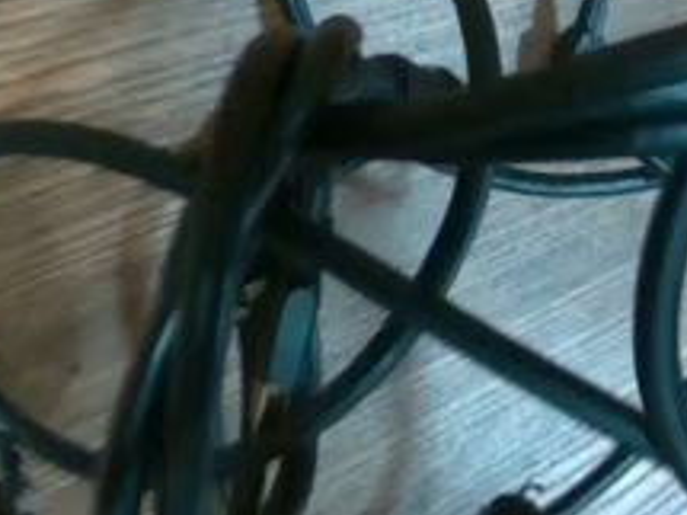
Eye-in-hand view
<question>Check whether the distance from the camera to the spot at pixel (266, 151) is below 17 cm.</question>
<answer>Yes</answer>
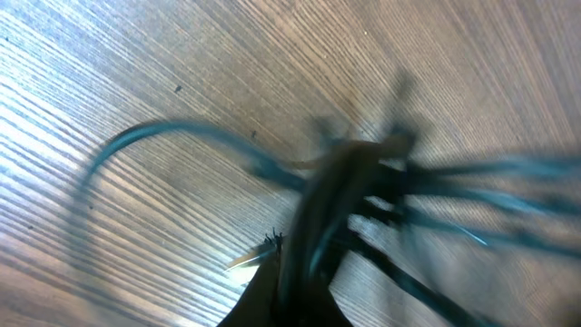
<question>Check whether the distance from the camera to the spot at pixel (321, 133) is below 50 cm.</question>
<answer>Yes</answer>
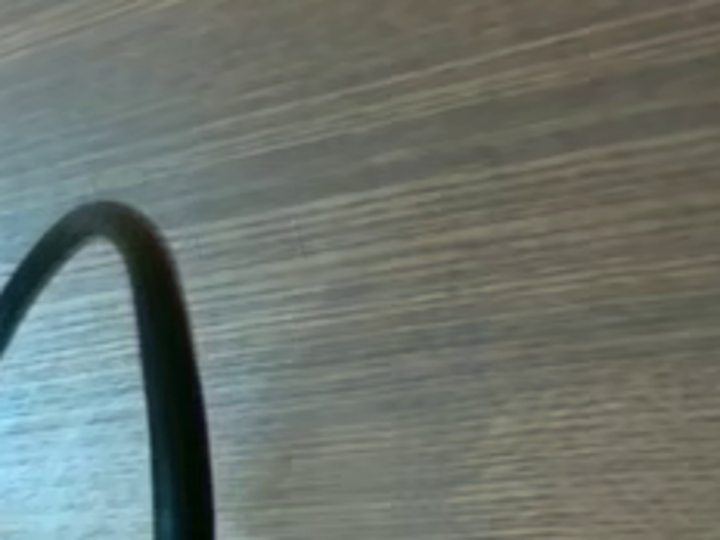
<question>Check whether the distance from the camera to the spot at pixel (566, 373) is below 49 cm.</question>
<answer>Yes</answer>
